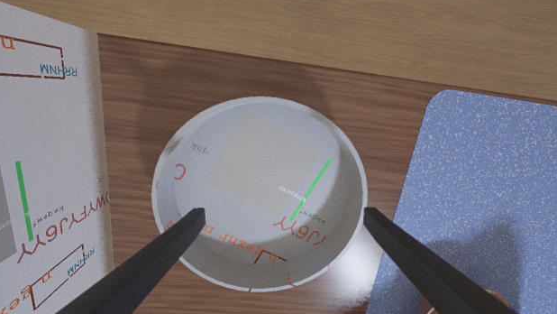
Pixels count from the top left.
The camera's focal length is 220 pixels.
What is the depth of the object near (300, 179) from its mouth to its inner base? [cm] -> 2.3
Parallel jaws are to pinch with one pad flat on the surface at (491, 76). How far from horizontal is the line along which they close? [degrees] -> 90
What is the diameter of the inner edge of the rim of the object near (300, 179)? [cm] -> 14.2
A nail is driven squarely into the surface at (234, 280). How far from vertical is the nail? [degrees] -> 88
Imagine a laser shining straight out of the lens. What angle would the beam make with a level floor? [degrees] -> 73
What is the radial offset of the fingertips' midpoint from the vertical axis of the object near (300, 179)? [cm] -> 1.6
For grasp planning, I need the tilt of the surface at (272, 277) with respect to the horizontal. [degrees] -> 87
